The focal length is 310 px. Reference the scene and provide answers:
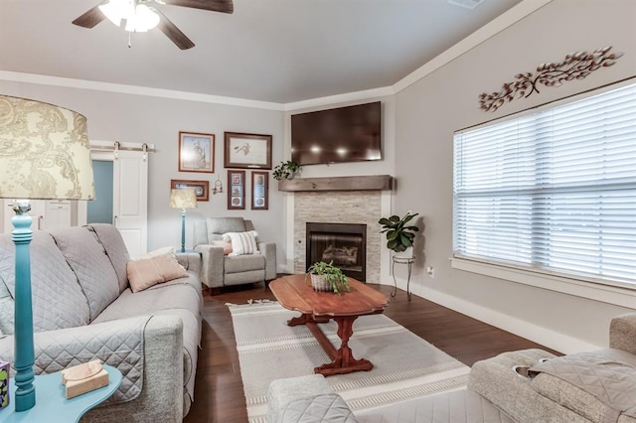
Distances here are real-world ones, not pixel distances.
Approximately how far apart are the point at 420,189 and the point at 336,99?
198 cm

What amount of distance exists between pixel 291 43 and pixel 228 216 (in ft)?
8.92

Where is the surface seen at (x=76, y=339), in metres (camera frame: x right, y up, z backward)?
(-0.96, -0.51, -1.21)

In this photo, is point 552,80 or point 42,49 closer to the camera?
point 552,80

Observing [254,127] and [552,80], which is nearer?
[552,80]

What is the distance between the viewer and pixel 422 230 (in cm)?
390

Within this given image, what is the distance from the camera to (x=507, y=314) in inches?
110

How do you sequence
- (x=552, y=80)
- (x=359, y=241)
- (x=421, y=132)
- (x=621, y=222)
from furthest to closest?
(x=359, y=241), (x=421, y=132), (x=552, y=80), (x=621, y=222)

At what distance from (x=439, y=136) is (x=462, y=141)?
351 millimetres

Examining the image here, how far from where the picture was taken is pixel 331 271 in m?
2.46

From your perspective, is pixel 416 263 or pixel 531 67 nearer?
pixel 531 67

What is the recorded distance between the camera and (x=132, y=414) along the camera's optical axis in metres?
1.25

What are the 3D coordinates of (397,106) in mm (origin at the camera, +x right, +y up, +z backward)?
(1132, 1502, -4383)

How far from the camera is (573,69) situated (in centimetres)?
232

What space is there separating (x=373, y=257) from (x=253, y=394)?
300cm

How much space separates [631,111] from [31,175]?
3137 millimetres

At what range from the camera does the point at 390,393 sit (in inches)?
72.6

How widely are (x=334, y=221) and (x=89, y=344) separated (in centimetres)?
379

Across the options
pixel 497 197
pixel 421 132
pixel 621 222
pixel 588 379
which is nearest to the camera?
pixel 588 379

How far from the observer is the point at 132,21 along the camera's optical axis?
2.34 meters

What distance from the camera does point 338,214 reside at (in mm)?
4785

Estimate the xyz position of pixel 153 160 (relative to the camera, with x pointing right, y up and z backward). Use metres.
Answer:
(-2.44, 0.76, -4.54)

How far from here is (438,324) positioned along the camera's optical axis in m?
2.97
